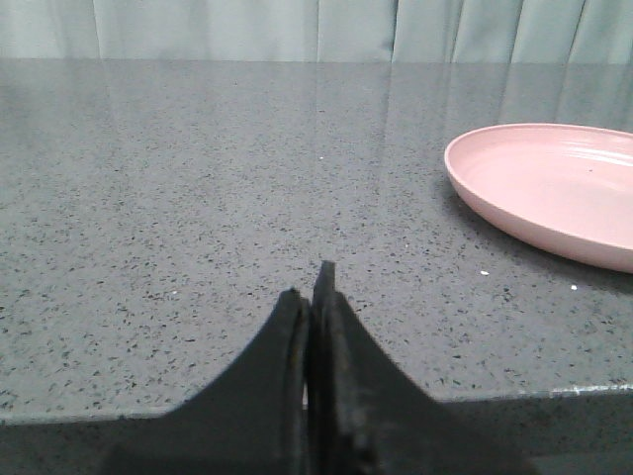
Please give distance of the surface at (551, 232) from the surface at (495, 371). roughly 8.4 cm
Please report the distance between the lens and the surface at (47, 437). roughly 17.1 cm
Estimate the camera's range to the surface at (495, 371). roughly 19.2 cm
